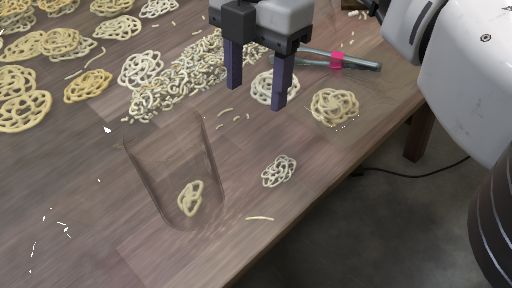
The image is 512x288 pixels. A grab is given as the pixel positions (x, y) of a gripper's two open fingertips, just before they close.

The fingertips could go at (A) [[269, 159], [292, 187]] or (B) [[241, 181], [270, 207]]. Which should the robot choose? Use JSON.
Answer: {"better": "A", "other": "misses"}

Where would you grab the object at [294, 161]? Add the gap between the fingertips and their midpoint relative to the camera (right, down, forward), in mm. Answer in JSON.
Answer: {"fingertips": [[267, 162], [294, 186]], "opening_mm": 64, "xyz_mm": [38, 46, 641]}

